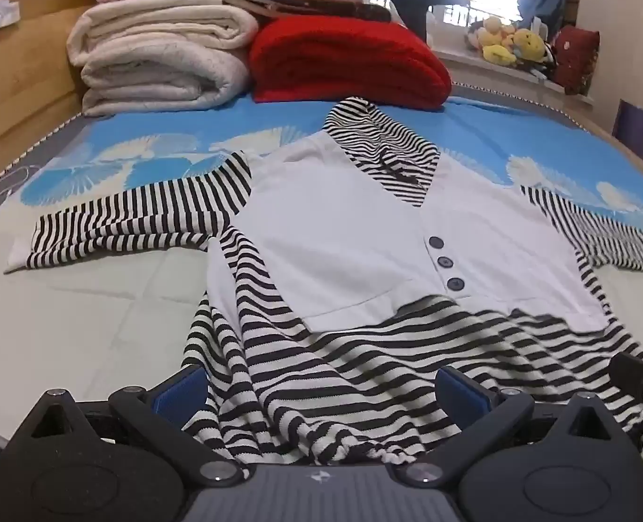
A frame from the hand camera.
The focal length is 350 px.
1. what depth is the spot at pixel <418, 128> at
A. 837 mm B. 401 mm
A.
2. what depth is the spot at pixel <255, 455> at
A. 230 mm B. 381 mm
A.
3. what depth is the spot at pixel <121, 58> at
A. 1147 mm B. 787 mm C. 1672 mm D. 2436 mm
B.
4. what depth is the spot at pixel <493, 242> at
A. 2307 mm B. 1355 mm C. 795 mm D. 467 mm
D.
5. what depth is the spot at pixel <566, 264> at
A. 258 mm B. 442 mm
B.
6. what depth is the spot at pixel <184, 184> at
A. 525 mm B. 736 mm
A.
